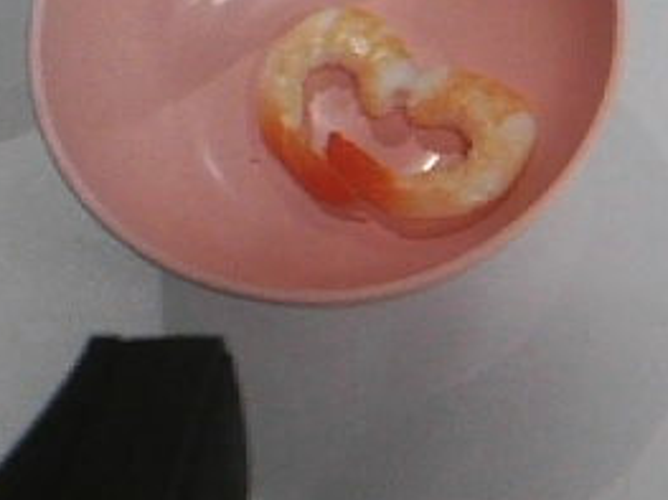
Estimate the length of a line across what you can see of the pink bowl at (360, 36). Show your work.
True size ≈ 13.2 cm
Endpoints: (31, 36), (621, 36)
Size in the image = 621 - 31 = 590 px
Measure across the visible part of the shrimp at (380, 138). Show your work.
True size ≈ 4.1 cm
Endpoints: (345, 205), (418, 68)
Size in the image = √((418 - 345)² + (205 - 68)²) = 155 px
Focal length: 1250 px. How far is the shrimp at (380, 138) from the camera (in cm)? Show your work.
Depth = focal length × true size / size in the image = 1250 × 4.1 / 155 = 33.1 cm
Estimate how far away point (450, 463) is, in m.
0.30
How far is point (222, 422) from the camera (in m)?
0.10
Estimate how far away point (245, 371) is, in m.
0.31
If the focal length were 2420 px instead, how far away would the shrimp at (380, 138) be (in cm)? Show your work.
Depth = focal length × true size / size in the image = 2420 × 4.1 / 155 = 64.0 cm
